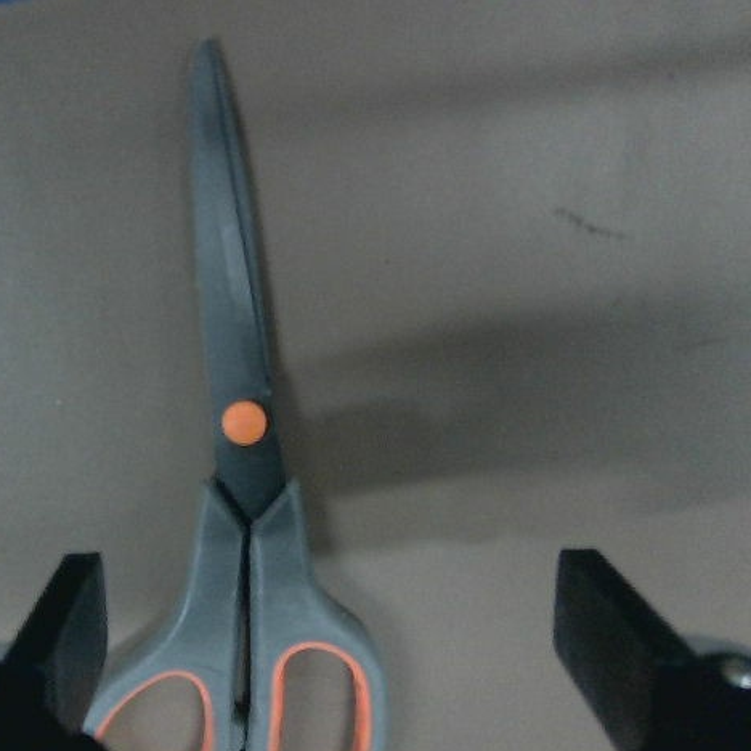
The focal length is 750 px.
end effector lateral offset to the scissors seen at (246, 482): left by 2 cm
